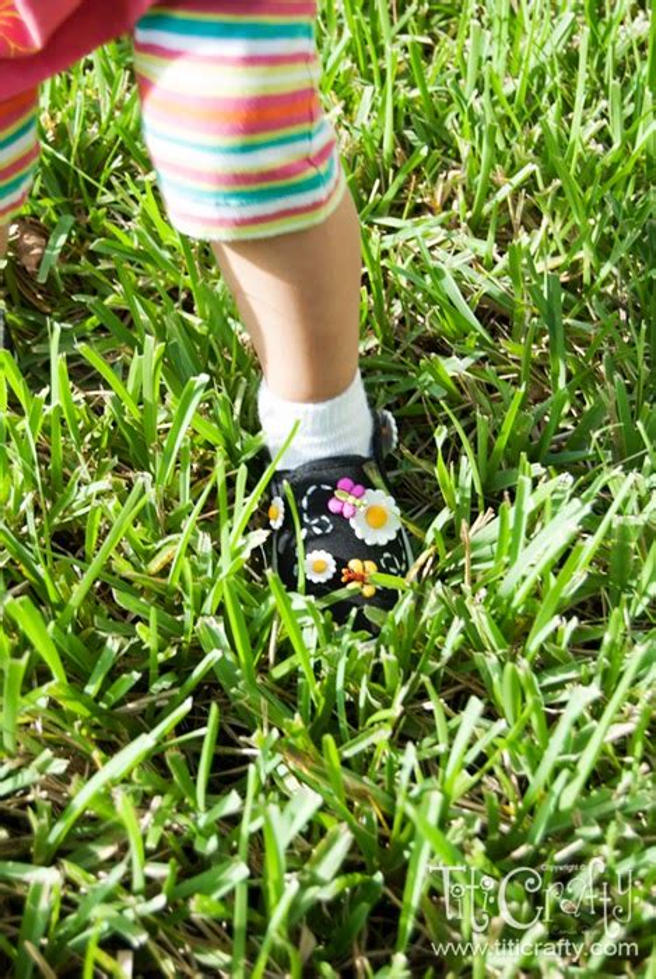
Determine whether the black shoe @ (341, 526) is wider than 0.033 m. -> Yes.
Could you tell me how far apart the white sock @ (316, 425) and the white daisy embellishment @ (376, 518) really are? Report lengths in m. Leave out the unit. -> 0.055
depth of the white daisy embellishment @ (376, 518)
Report lengths in m. Leave out the unit. -> 0.900
Can I get the width of the white daisy embellishment @ (376, 518)? Report lengths in m. Leave out the unit. -> 0.024
